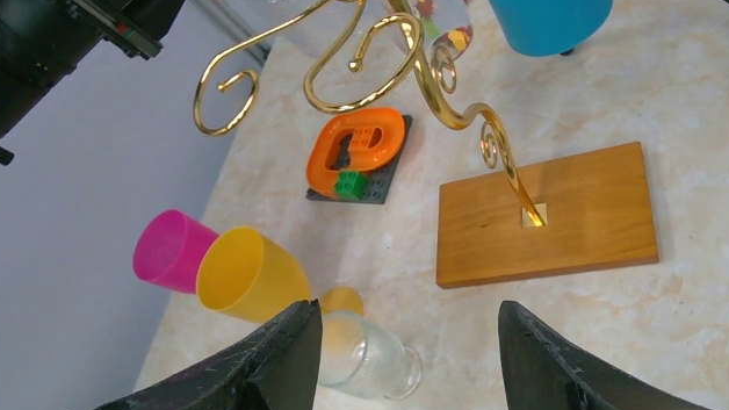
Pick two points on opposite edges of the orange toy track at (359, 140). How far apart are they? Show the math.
Actual size ≈ 15.0 cm
Opposite edges: (306, 177), (399, 114)
Size in the image = √((399 − 306)² + (177 − 114)²) = 112 px
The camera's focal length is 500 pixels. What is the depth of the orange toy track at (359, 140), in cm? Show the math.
Distance = focal length × actual size / size in the image = 500 × 15.0 / 112 = 67.0 cm
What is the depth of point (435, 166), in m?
0.610
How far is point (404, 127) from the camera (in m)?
0.627
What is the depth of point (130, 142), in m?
0.752
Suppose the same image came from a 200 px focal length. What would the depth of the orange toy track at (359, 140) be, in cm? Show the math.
Distance = focal length × actual size / size in the image = 200 × 15.0 / 112 = 26.8 cm
